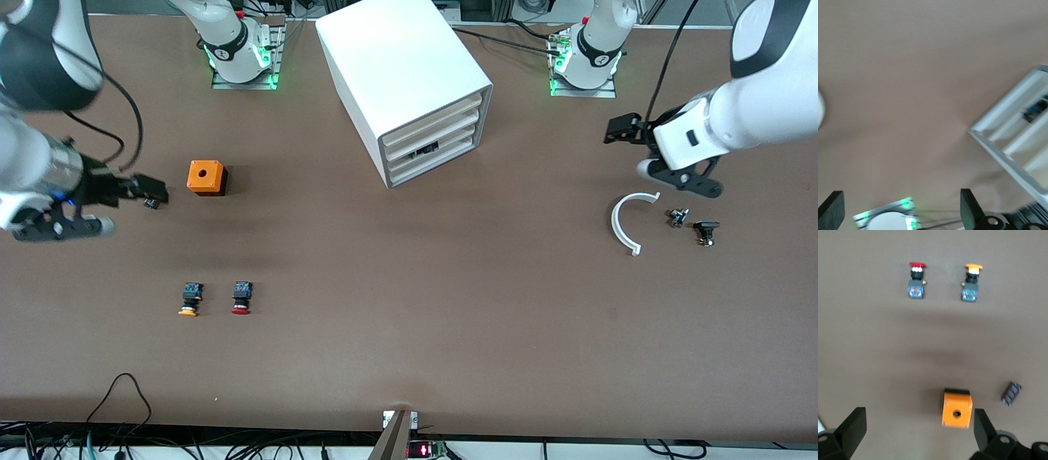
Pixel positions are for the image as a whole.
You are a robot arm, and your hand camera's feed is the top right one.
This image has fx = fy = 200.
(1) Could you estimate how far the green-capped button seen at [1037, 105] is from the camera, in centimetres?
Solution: 51.7 centimetres, roughly.
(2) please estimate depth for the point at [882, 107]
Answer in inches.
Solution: About 19.6 inches.
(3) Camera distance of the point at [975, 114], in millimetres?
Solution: I'd estimate 592 millimetres.
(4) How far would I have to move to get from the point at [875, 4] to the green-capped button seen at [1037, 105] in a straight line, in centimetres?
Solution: Roughly 45.1 centimetres.
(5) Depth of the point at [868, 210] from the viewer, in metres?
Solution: 0.603 metres from the camera.
